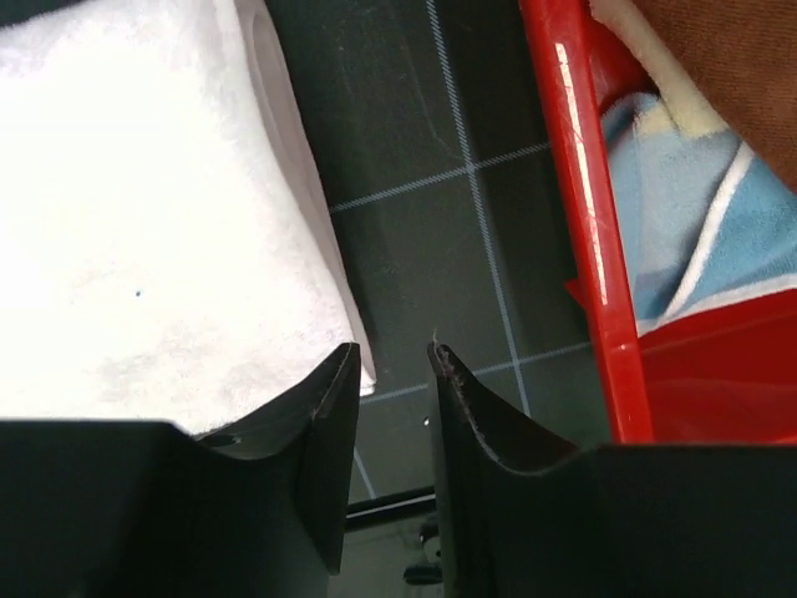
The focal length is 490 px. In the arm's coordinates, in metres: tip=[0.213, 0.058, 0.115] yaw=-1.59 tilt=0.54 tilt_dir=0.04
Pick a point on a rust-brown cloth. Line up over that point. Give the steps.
Rust-brown cloth: pixel (735, 46)
Going straight down, the gripper lands at: (402, 264)
Error right in the picture ~ 0.109 m
Error up in the picture ~ 0.092 m
Picture right, in the arm's axes = (cos(yaw), sin(yaw)) = (cos(-1.59), sin(-1.59)) = (-0.019, -1.000)
Picture up, in the arm's axes = (-sin(yaw), cos(yaw)) = (1.000, -0.019)
Move = error right * picture right + error up * picture up = 0.109 * (-0.019, -1.000) + 0.092 * (1.000, -0.019) = (0.090, -0.111) m
Goal = tip + move = (0.213, 0.058) + (0.090, -0.111) = (0.303, -0.053) m
Length of the move = sqrt(0.090**2 + (-0.111)**2) = 0.143 m
Lined up already (within 0.02 m)? 0.143 >= 0.02, so no
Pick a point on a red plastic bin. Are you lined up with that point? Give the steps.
Red plastic bin: pixel (712, 376)
Going straight down, the gripper lands at: (402, 264)
Error right in the picture ~ 0.159 m
Error up in the picture ~ -0.052 m
Picture right, in the arm's axes = (cos(yaw), sin(yaw)) = (cos(-1.59), sin(-1.59)) = (-0.019, -1.000)
Picture up, in the arm's axes = (-sin(yaw), cos(yaw)) = (1.000, -0.019)
Move = error right * picture right + error up * picture up = 0.159 * (-0.019, -1.000) + (-0.052) * (1.000, -0.019) = (-0.055, -0.158) m
Goal = tip + move = (0.213, 0.058) + (-0.055, -0.158) = (0.158, -0.100) m
Length of the move = sqrt((-0.055)**2 + (-0.158)**2) = 0.167 m
Lined up (within 0.02 m)? 0.167 >= 0.02, so no
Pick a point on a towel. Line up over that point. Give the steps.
Towel: pixel (176, 289)
Going straight down, the gripper lands at: (402, 264)
Error right in the picture ~ -0.104 m
Error up in the picture ~ -0.004 m
Picture right, in the arm's axes = (cos(yaw), sin(yaw)) = (cos(-1.59), sin(-1.59)) = (-0.019, -1.000)
Picture up, in the arm's axes = (-sin(yaw), cos(yaw)) = (1.000, -0.019)
Move = error right * picture right + error up * picture up = -0.104 * (-0.019, -1.000) + (-0.004) * (1.000, -0.019) = (-0.002, 0.104) m
Goal = tip + move = (0.213, 0.058) + (-0.002, 0.104) = (0.211, 0.162) m
Length of the move = sqrt((-0.002)**2 + 0.104**2) = 0.104 m
Lined up already (within 0.02 m)? 0.104 >= 0.02, so no
